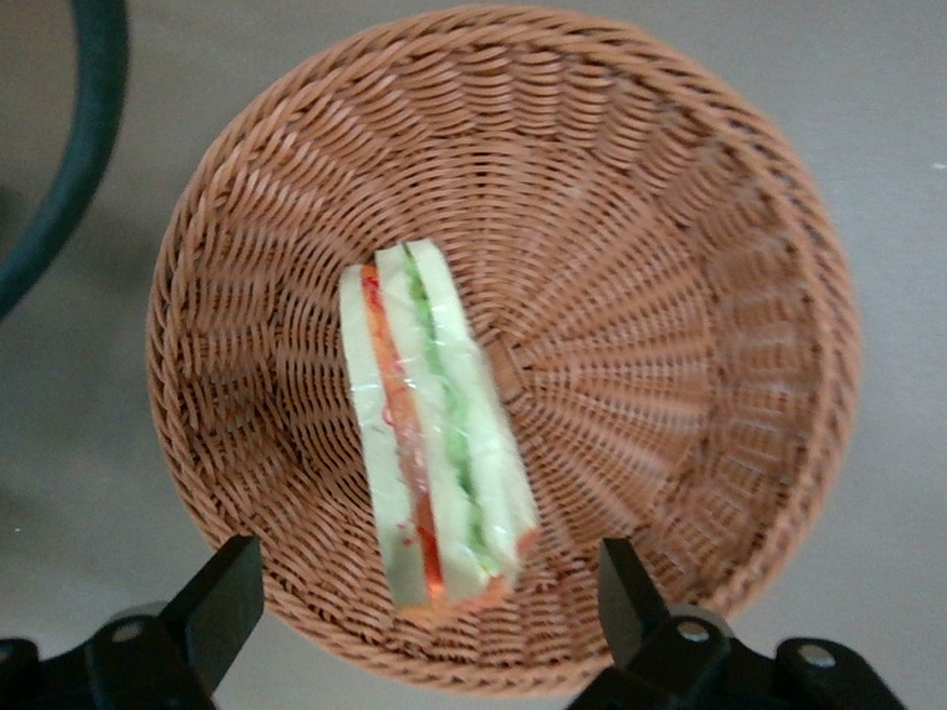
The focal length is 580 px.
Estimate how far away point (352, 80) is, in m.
0.222
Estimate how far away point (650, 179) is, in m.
0.249
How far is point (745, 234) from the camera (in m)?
0.232
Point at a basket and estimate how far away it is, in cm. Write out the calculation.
Pixel: (697, 265)
Edges: (183, 498), (816, 194)
Apparent size = sqrt((816 - 183)**2 + (498 - 194)**2) = 702 px
Real size ~ 29.2 cm
Depth = focal length * real size / apparent size = 580 * 29.2 / 702 = 24.1 cm
